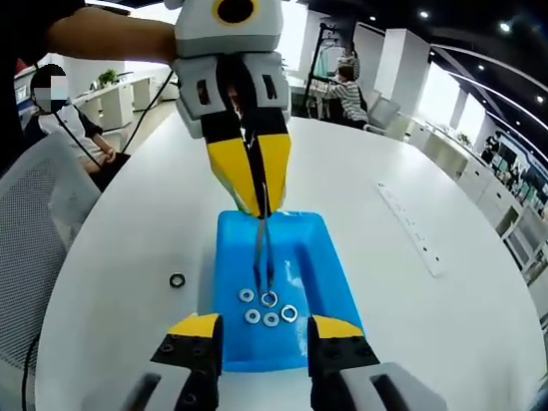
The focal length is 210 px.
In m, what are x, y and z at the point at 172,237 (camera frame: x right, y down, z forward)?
(-0.135, 0.041, 0.254)

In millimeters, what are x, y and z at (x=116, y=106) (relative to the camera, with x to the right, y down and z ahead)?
(-2339, -1569, 2258)

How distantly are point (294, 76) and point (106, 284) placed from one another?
14.341ft

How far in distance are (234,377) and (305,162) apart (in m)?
0.440

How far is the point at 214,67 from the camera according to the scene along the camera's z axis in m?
0.124

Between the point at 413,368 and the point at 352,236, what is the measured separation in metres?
0.217

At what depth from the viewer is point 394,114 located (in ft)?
6.100

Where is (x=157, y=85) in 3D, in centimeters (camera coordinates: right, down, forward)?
(-230.5, -249.2, 327.5)

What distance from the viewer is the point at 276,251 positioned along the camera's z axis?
0.261 metres

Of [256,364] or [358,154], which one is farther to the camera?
[358,154]

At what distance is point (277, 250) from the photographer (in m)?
0.262

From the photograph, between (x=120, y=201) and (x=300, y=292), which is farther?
(x=120, y=201)

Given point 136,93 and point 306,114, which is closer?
point 306,114

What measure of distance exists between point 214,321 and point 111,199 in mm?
334

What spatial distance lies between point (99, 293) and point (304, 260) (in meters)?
0.260

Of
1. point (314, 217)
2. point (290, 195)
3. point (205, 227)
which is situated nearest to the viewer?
point (314, 217)

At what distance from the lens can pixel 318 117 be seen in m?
2.248

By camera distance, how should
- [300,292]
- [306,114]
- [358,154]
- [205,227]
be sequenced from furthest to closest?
[306,114] → [358,154] → [205,227] → [300,292]

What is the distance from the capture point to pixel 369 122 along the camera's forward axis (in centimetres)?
194.4

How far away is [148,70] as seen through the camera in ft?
10.248

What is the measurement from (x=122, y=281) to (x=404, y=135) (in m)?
4.586

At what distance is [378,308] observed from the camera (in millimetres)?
215

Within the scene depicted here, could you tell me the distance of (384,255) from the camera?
28.7cm
